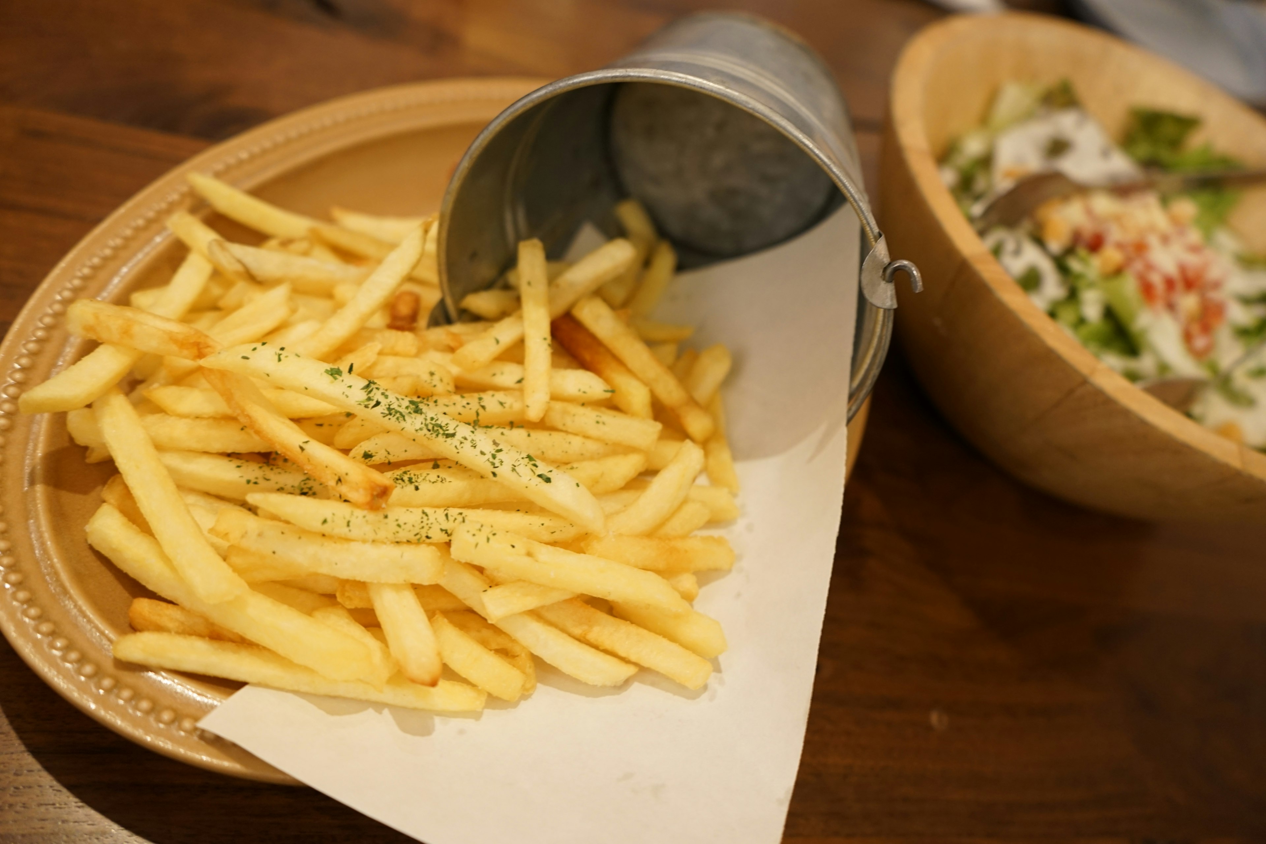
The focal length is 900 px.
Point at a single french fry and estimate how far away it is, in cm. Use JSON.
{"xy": [419, 427], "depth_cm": 18.3}
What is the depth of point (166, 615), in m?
0.175
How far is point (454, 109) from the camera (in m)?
0.274
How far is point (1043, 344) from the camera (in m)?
0.211
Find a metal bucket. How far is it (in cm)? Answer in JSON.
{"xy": [679, 157], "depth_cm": 27.8}
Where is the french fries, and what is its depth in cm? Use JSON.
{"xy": [457, 438], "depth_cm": 18.4}
